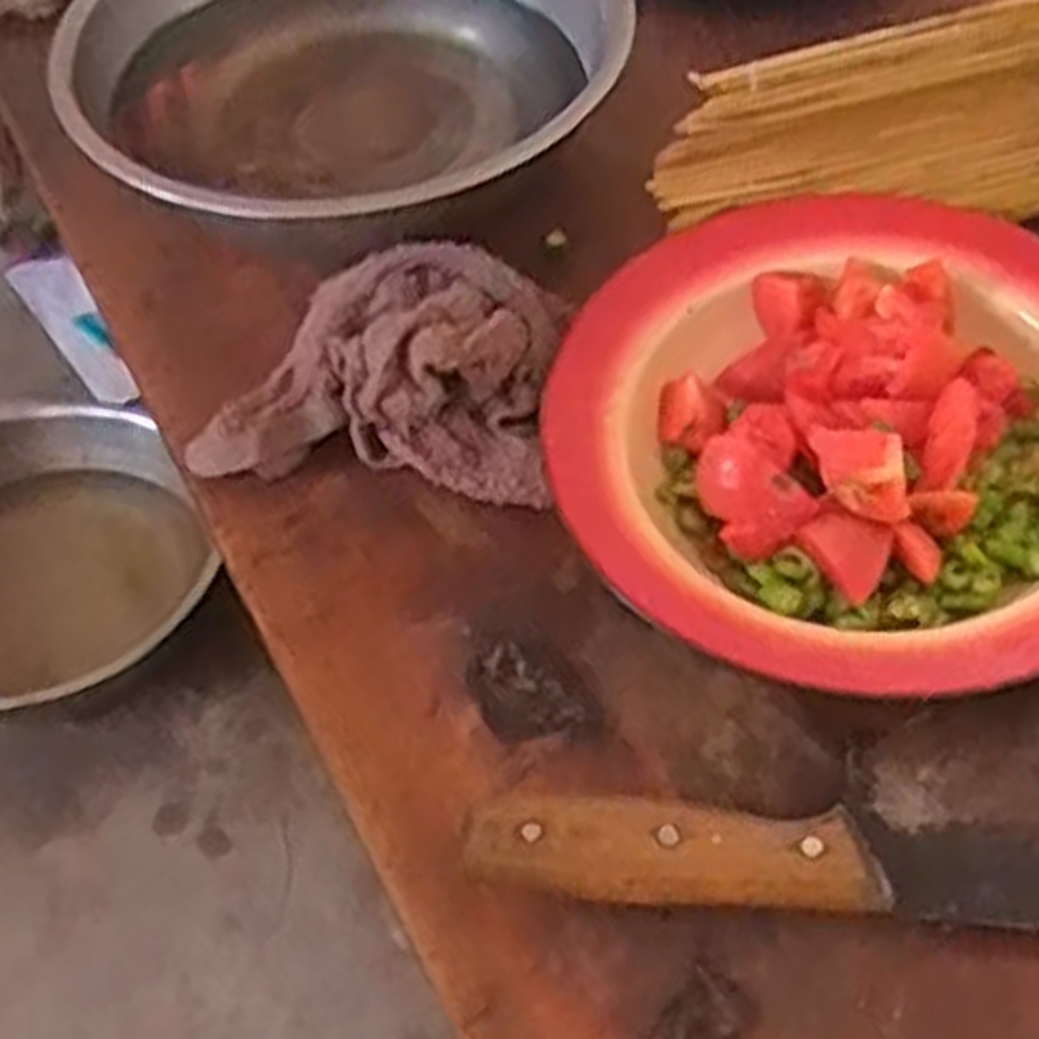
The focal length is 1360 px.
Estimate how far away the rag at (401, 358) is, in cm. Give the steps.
Edge pixels: (183, 448), (541, 448)
Physical size ≈ 13.3 cm
Size in the image = 541 - 183 = 358 px
Distance = focal length × physical size / size in the image = 1360 × 13.3 / 358 = 50.5 cm
